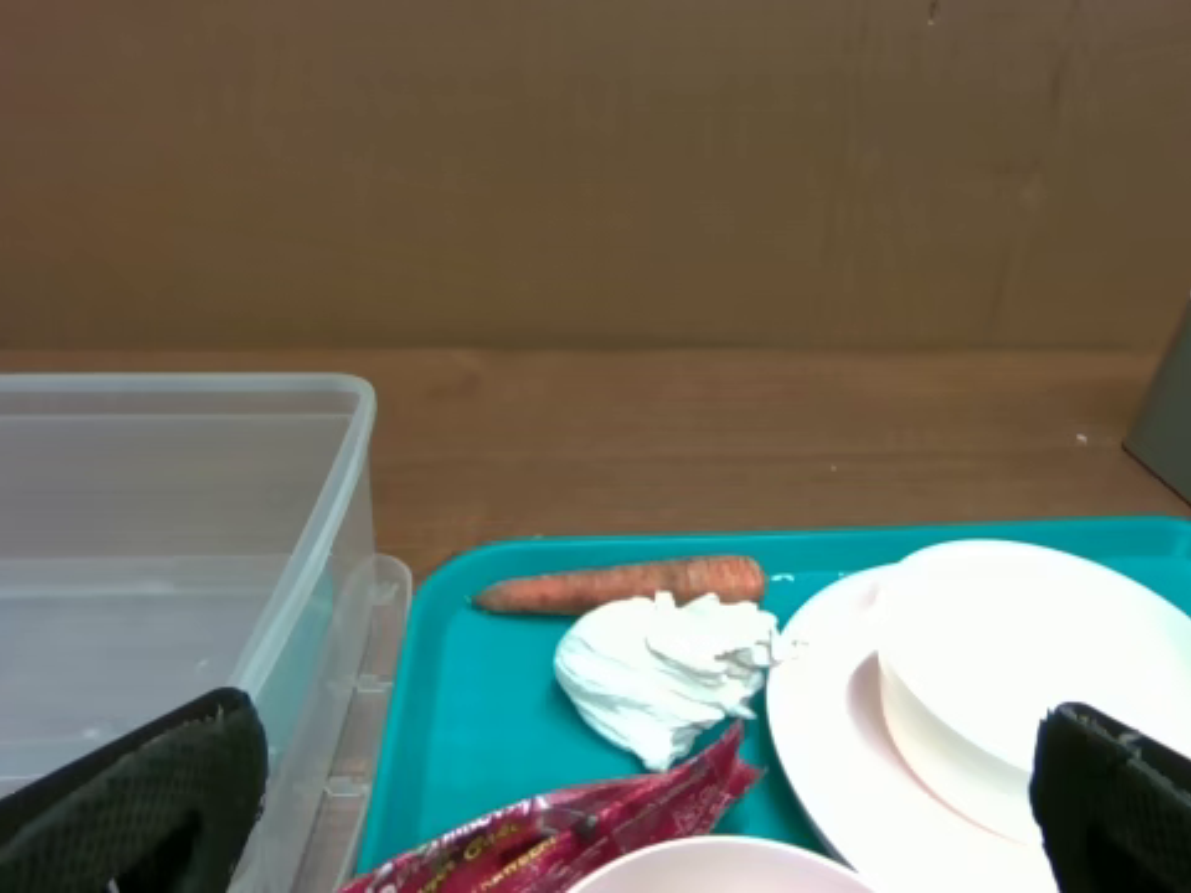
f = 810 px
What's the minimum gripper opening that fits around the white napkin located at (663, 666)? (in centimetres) 5.2
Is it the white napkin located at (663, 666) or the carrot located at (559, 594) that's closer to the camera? white napkin
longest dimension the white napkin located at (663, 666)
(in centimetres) 7.6
